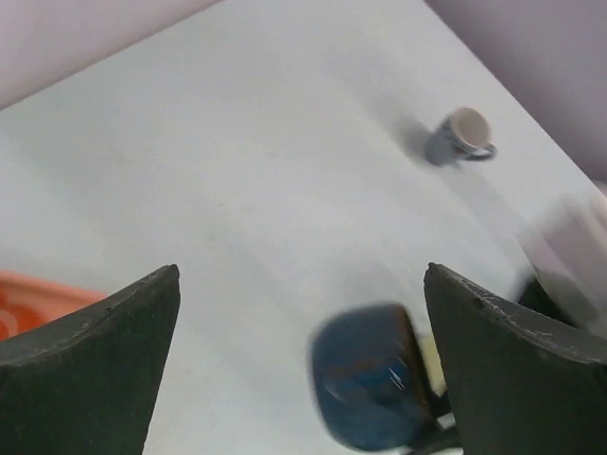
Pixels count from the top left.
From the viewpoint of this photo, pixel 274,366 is 491 millimeters away.
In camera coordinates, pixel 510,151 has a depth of 731 millimeters.
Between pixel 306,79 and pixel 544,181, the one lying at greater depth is pixel 544,181.
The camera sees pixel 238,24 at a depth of 626 millimeters.
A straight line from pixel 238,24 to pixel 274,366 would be 498 millimeters long.
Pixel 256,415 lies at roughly 469 millimeters from the camera.
